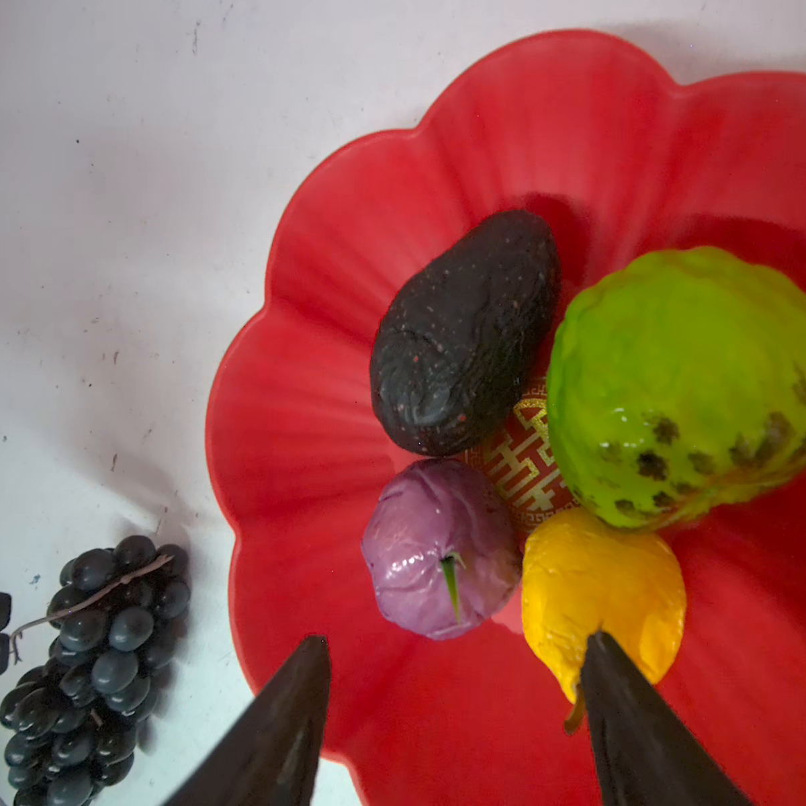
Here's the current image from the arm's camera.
Based on the photo, the length of the blackish avocado is estimated at 8.6 centimeters.
Looking through the camera, the lumpy green fruit at pixel <694, 365> is about 10.2 centimeters away.
To fit around the blackish avocado, the fingers should spread 5.4 centimeters.
The segment joining the yellow fruit at pixel <600, 575> and the purple ball at pixel <439, 516> has a length of 5.2 centimeters.
The purple ball is roughly 5.2 centimeters across.
As the crow flies, the blackish avocado at pixel <466, 323> to the lumpy green fruit at pixel <694, 365> is 6.9 centimeters.
The scene depth at the purple ball is 14.8 centimeters.
